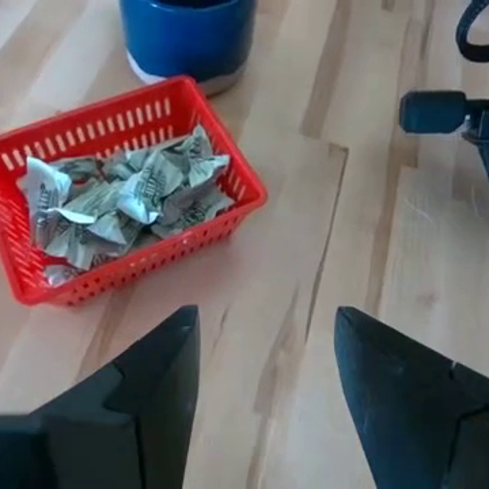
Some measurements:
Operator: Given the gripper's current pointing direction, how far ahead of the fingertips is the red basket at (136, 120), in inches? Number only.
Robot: 8.8
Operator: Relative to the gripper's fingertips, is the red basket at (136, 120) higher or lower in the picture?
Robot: higher
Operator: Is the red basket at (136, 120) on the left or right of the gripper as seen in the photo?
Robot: left
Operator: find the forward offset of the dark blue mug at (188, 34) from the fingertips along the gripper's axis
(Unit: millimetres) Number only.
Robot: 245
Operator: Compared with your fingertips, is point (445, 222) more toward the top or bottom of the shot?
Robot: top
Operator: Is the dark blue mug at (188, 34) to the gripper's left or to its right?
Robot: left
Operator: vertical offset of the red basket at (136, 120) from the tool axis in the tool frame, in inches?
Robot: 1.4 up
